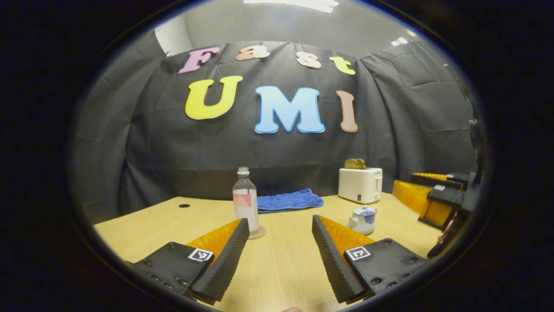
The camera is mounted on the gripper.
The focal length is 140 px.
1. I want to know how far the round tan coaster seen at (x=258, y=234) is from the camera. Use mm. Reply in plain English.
Seen from the camera, the round tan coaster seen at (x=258, y=234) lies at a depth of 336 millimeters.
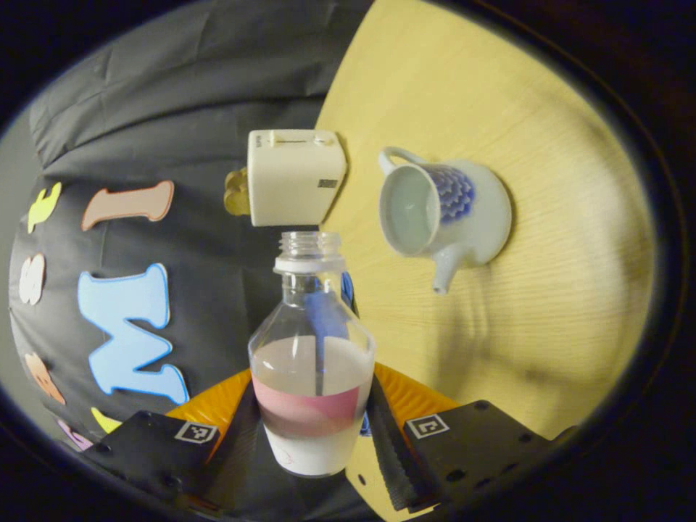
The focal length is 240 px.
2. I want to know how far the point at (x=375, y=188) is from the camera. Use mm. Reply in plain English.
Seen from the camera, the point at (x=375, y=188) lies at a depth of 303 millimeters.
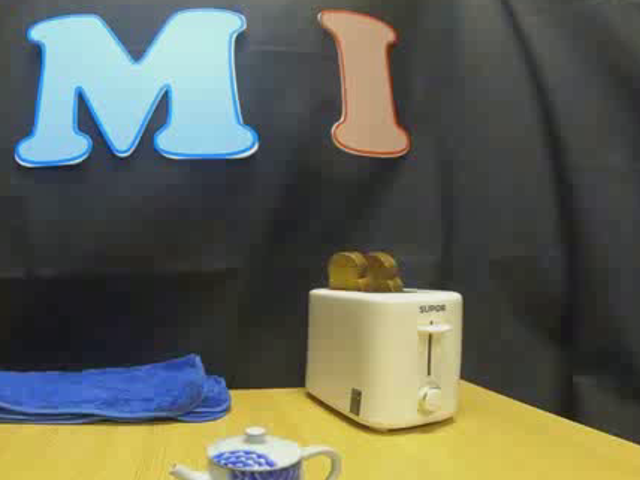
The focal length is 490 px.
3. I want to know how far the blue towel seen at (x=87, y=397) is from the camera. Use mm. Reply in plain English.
Seen from the camera, the blue towel seen at (x=87, y=397) lies at a depth of 481 millimeters.
